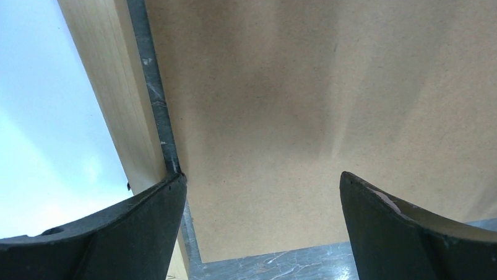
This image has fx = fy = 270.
the wood strip at column 95, row 14 lateral offset from jaws:
5.5 cm to the left
L/R offset from the fingertips to the brown board at column 321, row 86:
3.0 cm to the right
jaw tips to the wood strip at column 95, row 14 forward along the tool axis:
1.1 cm
